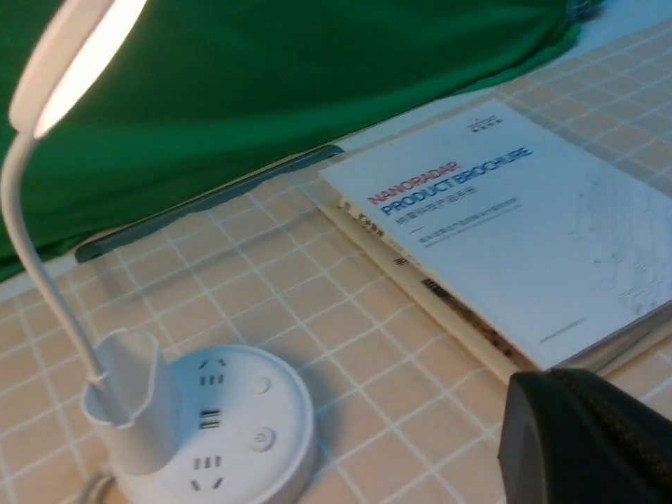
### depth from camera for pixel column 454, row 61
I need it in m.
Approximately 0.681 m.

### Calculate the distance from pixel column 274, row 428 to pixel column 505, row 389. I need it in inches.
Approximately 6.3 in.

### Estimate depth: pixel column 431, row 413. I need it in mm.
Approximately 428 mm.

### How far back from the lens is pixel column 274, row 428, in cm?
Approximately 39.6 cm.

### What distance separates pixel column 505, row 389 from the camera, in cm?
Approximately 43.6 cm.

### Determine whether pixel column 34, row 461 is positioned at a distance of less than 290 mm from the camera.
Nope.

